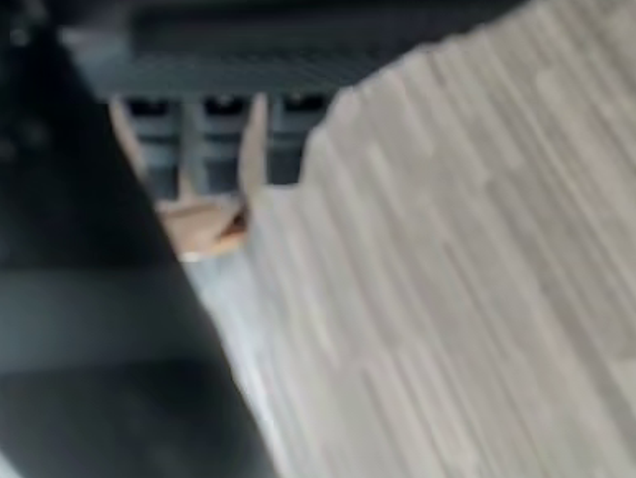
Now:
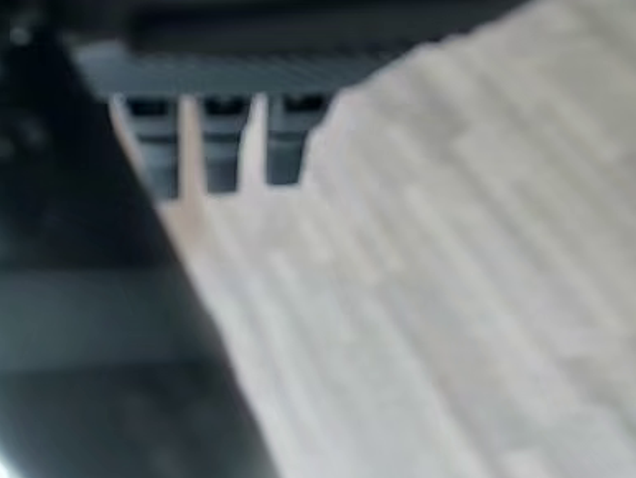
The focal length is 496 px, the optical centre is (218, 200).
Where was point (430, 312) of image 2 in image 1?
[559, 221]
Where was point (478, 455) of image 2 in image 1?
[592, 364]
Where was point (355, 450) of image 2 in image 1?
[454, 346]
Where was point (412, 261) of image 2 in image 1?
[545, 167]
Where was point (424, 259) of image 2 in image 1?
[560, 165]
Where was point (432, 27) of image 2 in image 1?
on the gripper
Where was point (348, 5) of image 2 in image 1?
on the gripper
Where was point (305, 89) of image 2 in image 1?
on the gripper
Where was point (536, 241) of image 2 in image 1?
out of view
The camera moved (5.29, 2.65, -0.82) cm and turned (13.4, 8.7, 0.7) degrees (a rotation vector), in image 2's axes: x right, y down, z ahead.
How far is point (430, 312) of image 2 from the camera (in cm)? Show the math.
Same point in image 1: (559, 221)
Lens distortion: small
Without the rotation = (559, 221) rotated by (-13.4, -8.7, -0.7) degrees = (468, 330)
Parallax in x = 468 - 430 = 38 px
Pixels from centre = 468 - 218 = 250 px
Depth = (focal length · move right - pixels from centre · move ahead) / parallax = (496 · 5.29 - 250 · (-0.82)) / 38 = (2623.84 - (-205)) / 38 = 2828.84 / 38 = 74.4 cm
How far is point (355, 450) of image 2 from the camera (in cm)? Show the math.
Same point in image 1: (454, 346)
Lens distortion: small
Without the rotation = (454, 346) rotated by (-13.4, -8.7, -0.7) degrees = (388, 467)
Parallax in x = 388 - 355 = 33 px
Pixels from centre = 388 - 218 = 170 px
Depth = (focal length · move right - pixels from centre · move ahead) / parallax = (496 · 5.29 - 170 · (-0.82)) / 33 = (2623.84 - (-139.4)) / 33 = 2763.24 / 33 = 83.7 cm
